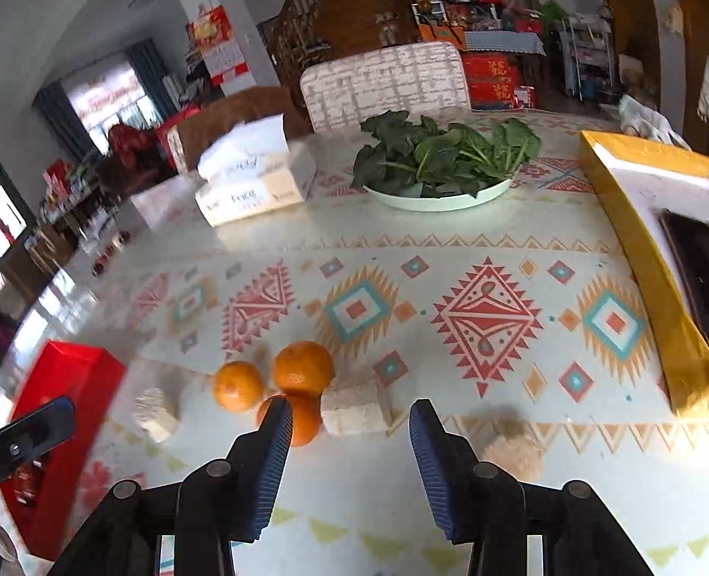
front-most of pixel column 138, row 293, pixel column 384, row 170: pixel column 384, row 170
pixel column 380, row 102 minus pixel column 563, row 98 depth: -68.8 in
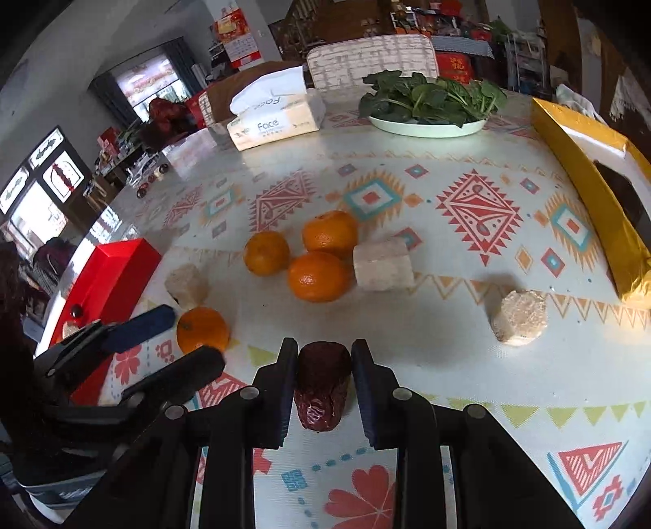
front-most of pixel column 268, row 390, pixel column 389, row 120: pixel column 268, row 390
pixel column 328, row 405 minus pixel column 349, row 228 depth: -2.0 in
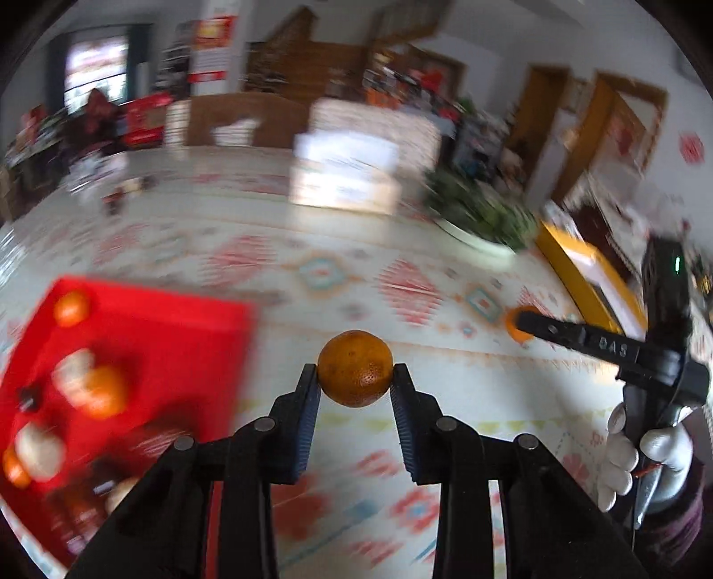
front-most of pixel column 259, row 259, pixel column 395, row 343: pixel column 395, row 343
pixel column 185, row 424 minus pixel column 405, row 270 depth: -7.1 in
